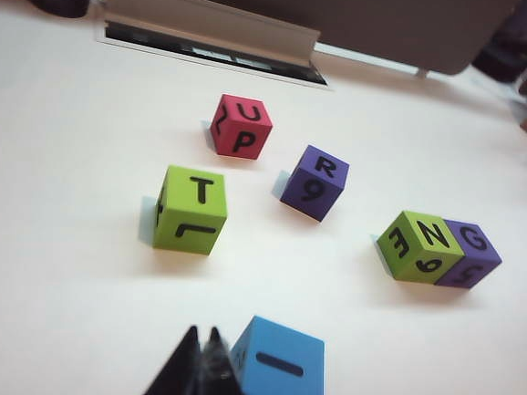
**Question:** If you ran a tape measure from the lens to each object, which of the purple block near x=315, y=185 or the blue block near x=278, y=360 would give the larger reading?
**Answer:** the purple block

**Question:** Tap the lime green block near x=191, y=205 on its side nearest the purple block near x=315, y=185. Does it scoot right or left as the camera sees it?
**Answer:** left

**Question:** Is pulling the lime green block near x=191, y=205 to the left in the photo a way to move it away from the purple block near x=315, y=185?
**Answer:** yes

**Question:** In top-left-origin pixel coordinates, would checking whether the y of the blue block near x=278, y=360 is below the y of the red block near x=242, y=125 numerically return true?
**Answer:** no

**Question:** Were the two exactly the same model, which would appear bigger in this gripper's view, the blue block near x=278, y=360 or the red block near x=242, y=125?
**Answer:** the blue block

